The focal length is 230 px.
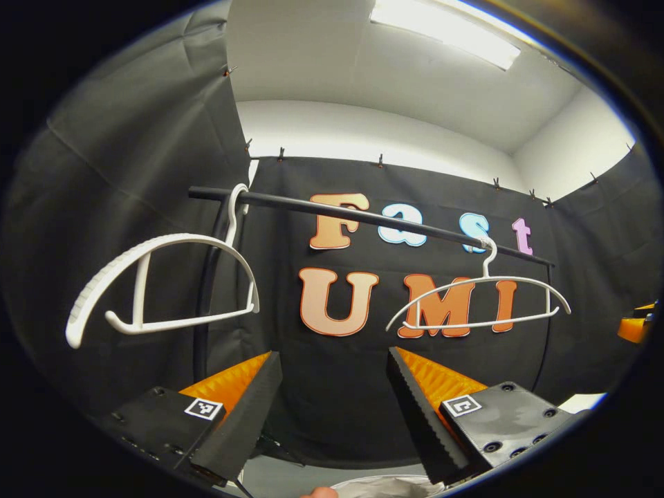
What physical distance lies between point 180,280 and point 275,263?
0.492 m

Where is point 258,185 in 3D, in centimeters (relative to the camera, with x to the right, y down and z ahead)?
(-40.9, -40.1, 113.9)

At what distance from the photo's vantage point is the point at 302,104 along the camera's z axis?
69.11 inches

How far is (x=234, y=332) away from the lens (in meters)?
0.820

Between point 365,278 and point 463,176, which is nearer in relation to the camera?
point 365,278

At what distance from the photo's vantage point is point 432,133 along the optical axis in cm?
168.9

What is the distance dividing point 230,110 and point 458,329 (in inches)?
57.27

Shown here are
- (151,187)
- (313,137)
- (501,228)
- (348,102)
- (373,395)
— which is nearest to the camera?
(151,187)

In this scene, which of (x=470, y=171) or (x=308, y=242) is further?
(x=470, y=171)

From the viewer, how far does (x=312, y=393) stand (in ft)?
2.630

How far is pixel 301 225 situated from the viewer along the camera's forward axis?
1035 millimetres

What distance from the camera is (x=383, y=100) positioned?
168.0 centimetres

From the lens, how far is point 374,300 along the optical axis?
35.38 inches

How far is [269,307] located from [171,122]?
0.914m

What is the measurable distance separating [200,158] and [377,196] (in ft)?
2.727

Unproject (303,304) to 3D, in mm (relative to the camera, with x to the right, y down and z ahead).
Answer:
(-124, 272, 921)

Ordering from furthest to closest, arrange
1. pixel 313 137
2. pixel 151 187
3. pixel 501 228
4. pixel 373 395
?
1. pixel 313 137
2. pixel 501 228
3. pixel 373 395
4. pixel 151 187

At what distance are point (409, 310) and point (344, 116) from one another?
1.891 meters

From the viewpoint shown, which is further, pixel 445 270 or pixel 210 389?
pixel 445 270

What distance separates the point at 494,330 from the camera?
2.513ft

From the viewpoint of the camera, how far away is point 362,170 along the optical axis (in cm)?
115.0

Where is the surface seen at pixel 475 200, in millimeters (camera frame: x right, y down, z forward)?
(797, -307, 1020)

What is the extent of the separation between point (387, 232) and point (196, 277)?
0.828m
